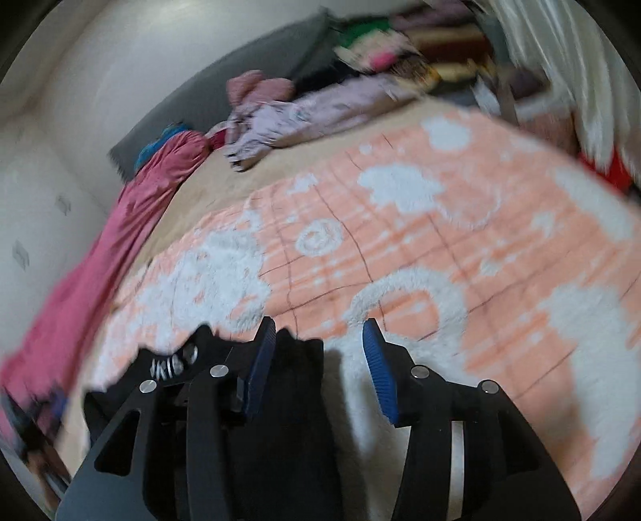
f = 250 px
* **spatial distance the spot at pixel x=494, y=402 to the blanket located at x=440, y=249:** 0.171 metres
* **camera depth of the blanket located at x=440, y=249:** 0.206 metres
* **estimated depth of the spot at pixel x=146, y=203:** 0.825 metres
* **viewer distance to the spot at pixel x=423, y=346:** 0.159 metres
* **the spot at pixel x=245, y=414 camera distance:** 0.063 metres
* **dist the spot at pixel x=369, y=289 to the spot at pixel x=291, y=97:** 1.456 metres
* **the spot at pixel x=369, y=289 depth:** 0.213 metres
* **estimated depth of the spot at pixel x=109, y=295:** 0.557 metres
